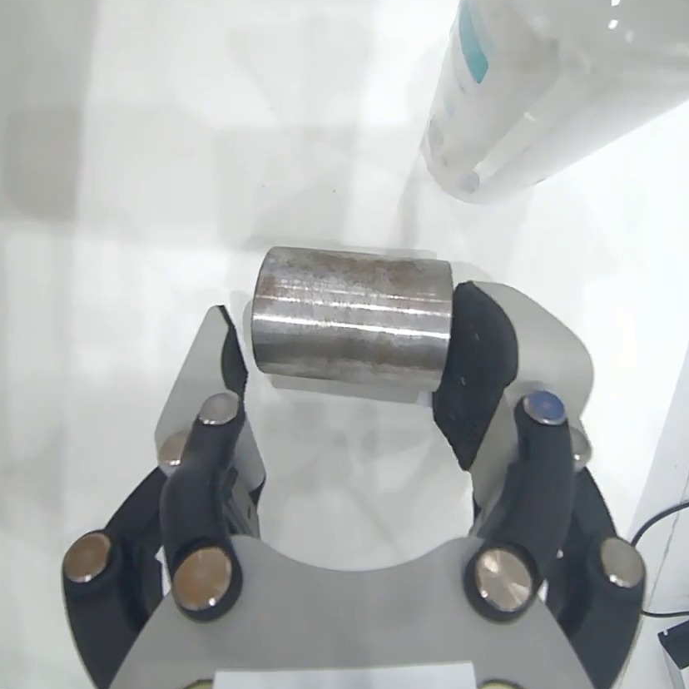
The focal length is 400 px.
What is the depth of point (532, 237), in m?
0.132
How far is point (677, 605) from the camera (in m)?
0.746
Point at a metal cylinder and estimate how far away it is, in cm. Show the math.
Location: (359, 319)
Opposite edges: (251, 308), (450, 326)
Size in pixels = √((450 − 251)² + (326 − 308)²) = 200 px
Actual size ≈ 5.3 cm
Distance from the camera = focal length × actual size ÷ size in pixels = 400 × 5.3 ÷ 200 = 10.6 cm
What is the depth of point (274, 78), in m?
0.132
